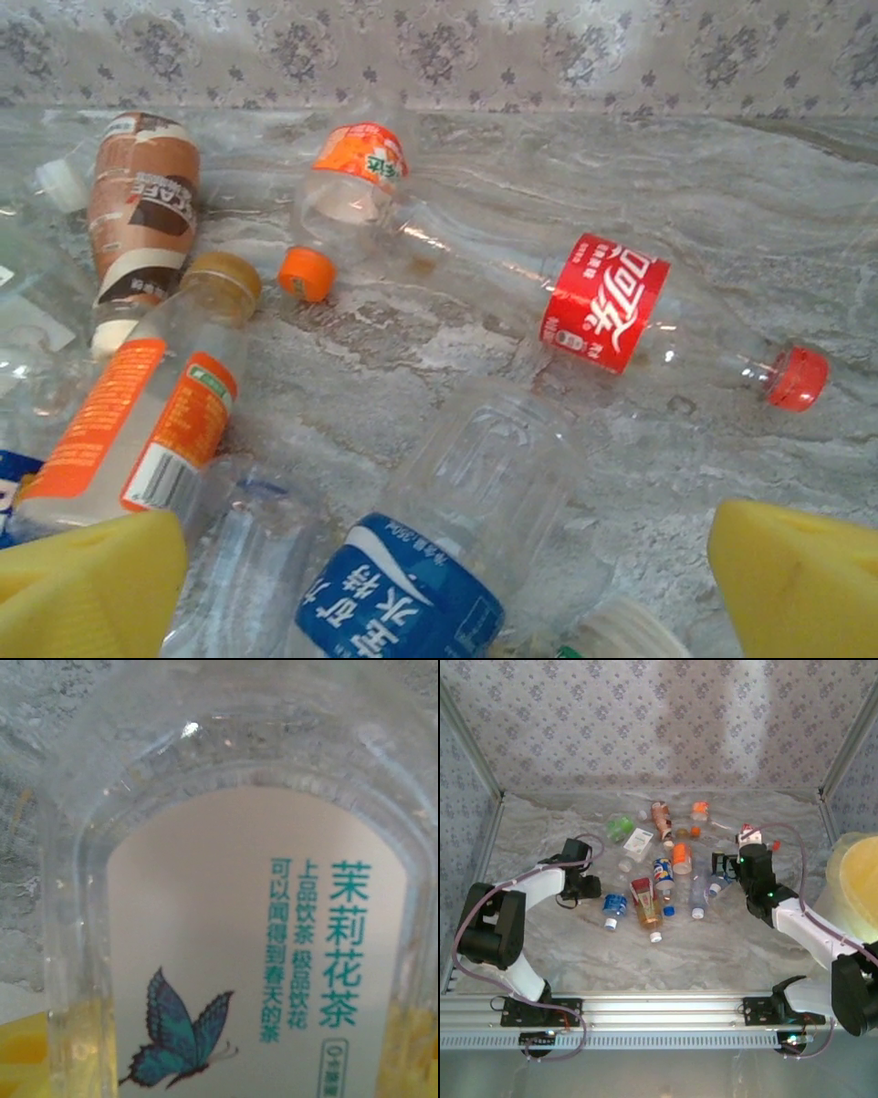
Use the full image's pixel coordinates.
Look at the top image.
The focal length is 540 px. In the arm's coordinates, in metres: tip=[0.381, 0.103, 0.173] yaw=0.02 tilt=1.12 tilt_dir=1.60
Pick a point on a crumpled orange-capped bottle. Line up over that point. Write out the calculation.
Crumpled orange-capped bottle: pixel (350, 171)
Where the gripper would land: (455, 633)
Error right in the image ≈ -0.055 m
Error up in the image ≈ 0.242 m
Image right, in the arm's axes = (cos(yaw), sin(yaw)) = (cos(0.02), sin(0.02)) = (1.000, 0.020)
Image up, in the arm's axes = (-sin(yaw), cos(yaw)) = (-0.020, 1.000)
Move = error right * image right + error up * image up = -0.055 * (1.000, 0.020) + 0.242 * (-0.020, 1.000) = (-0.060, 0.241) m
Target = tip + move = (0.381, 0.103) + (-0.060, 0.241) = (0.321, 0.344) m
Distance to move = sqrt((-0.060)^2 + 0.241^2) = 0.248 m
Lined up already (within 0.02 m)? 0.248 >= 0.02, so no
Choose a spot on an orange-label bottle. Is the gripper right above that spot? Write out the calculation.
Orange-label bottle: pixel (136, 432)
Where the gripper would land: (455, 633)
Error right in the image ≈ -0.124 m
Error up in the image ≈ 0.070 m
Image right, in the arm's axes = (cos(yaw), sin(yaw)) = (cos(0.02), sin(0.02)) = (1.000, 0.020)
Image up, in the arm's axes = (-sin(yaw), cos(yaw)) = (-0.020, 1.000)
Move = error right * image right + error up * image up = -0.124 * (1.000, 0.020) + 0.070 * (-0.020, 1.000) = (-0.125, 0.068) m
Target = tip + move = (0.381, 0.103) + (-0.125, 0.068) = (0.256, 0.171) m
Distance to move = sqrt((-0.125)^2 + 0.068^2) = 0.142 m
Lined up (within 0.02 m)? 0.142 >= 0.02, so no
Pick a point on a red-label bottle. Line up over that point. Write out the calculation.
Red-label bottle: pixel (604, 301)
Where the gripper would land: (455, 633)
Error right in the image ≈ 0.074 m
Error up in the image ≈ 0.136 m
Image right, in the arm's axes = (cos(yaw), sin(yaw)) = (cos(0.02), sin(0.02)) = (1.000, 0.020)
Image up, in the arm's axes = (-sin(yaw), cos(yaw)) = (-0.020, 1.000)
Move = error right * image right + error up * image up = 0.074 * (1.000, 0.020) + 0.136 * (-0.020, 1.000) = (0.071, 0.137) m
Target = tip + move = (0.381, 0.103) + (0.071, 0.137) = (0.452, 0.240) m
Distance to move = sqrt(0.071^2 + 0.137^2) = 0.154 m
Lined up already (within 0.02 m)? 0.154 >= 0.02, so no
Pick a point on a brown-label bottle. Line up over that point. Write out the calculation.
Brown-label bottle: pixel (139, 207)
Where the gripper would land: (455, 633)
Error right in the image ≈ -0.173 m
Error up in the image ≈ 0.214 m
Image right, in the arm's axes = (cos(yaw), sin(yaw)) = (cos(0.02), sin(0.02)) = (1.000, 0.020)
Image up, in the arm's axes = (-sin(yaw), cos(yaw)) = (-0.020, 1.000)
Move = error right * image right + error up * image up = -0.173 * (1.000, 0.020) + 0.214 * (-0.020, 1.000) = (-0.177, 0.211) m
Target = tip + move = (0.381, 0.103) + (-0.177, 0.211) = (0.204, 0.314) m
Distance to move = sqrt((-0.177)^2 + 0.211^2) = 0.275 m
Lined up already (within 0.02 m)? 0.275 >= 0.02, so no
